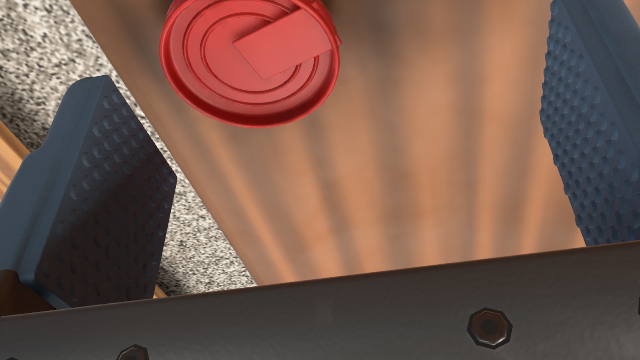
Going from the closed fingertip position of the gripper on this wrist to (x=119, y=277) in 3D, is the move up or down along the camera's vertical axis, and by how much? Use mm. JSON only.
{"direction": "down", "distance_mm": 40}

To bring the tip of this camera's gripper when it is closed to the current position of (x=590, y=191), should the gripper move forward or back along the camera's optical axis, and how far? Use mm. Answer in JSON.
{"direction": "back", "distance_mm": 26}

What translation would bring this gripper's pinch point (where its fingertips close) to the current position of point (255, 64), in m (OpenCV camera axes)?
(-0.020, -0.010, 0.013)

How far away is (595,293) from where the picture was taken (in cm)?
6.1

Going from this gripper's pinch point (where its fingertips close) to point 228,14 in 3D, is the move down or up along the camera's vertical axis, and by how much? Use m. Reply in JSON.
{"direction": "up", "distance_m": 0.021}

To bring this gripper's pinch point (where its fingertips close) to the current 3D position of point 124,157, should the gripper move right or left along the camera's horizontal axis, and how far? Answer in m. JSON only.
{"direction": "left", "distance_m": 0.048}

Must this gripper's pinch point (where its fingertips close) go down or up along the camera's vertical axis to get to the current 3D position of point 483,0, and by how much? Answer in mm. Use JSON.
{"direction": "up", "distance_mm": 28}

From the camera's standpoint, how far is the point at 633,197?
0.082 metres

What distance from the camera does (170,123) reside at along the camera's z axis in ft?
0.586

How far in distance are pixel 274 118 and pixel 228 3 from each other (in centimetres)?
3.7

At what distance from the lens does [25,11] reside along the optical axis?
1.062 metres

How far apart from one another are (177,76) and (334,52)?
0.043 metres

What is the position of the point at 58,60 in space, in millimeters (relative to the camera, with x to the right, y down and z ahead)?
(-546, -249, 1153)

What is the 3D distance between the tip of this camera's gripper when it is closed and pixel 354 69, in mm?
35

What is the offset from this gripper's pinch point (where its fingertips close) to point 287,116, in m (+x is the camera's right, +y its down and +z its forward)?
(-0.012, 0.001, 0.027)

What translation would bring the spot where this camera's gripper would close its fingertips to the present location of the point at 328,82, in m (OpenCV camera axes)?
(-0.001, -0.007, 0.017)

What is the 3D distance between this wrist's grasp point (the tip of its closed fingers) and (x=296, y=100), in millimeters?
27

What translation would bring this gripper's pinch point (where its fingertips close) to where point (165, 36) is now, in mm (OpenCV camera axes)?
(-41, -15, 4)

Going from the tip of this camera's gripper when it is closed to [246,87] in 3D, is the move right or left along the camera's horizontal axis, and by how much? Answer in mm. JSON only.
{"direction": "left", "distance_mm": 23}

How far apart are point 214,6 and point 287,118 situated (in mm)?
38
